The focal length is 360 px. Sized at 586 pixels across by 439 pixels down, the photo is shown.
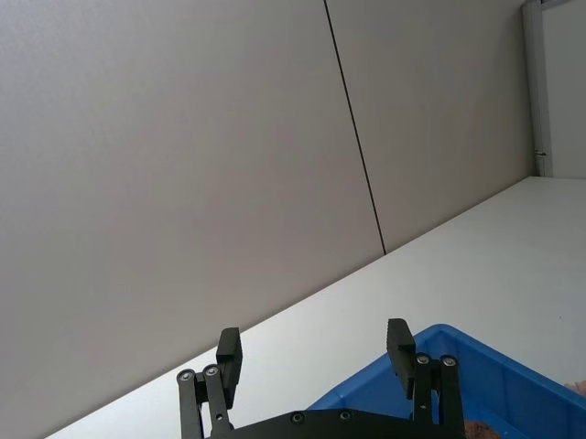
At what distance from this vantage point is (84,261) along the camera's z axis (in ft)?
1.461

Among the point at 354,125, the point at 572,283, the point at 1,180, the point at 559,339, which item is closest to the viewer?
the point at 559,339

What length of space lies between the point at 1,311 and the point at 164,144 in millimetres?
271

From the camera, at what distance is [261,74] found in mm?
508

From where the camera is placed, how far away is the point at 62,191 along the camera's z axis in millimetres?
425

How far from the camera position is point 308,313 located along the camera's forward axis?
0.547m

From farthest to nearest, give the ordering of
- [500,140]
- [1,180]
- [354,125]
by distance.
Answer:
[500,140]
[354,125]
[1,180]

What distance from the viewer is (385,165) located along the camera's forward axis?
0.626 m

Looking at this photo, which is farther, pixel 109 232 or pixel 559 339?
pixel 109 232

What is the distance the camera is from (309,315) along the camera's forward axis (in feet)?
1.764

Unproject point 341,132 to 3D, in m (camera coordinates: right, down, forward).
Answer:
(0.074, -0.131, 0.577)

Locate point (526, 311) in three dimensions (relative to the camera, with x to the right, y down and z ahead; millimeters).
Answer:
(273, 115, 422)

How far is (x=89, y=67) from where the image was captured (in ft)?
1.375

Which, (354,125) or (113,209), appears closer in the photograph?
(113,209)

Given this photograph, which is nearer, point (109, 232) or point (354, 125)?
point (109, 232)

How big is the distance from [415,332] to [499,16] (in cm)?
62.0

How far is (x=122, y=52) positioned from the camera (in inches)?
16.98

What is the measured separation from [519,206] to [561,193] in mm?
81

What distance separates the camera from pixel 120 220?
45.7 cm

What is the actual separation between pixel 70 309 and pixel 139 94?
0.924 ft

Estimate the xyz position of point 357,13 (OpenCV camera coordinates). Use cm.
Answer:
(9.8, -31.2, 55.5)

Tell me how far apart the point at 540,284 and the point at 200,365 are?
1.515 feet

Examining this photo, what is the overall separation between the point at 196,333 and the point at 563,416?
431 millimetres
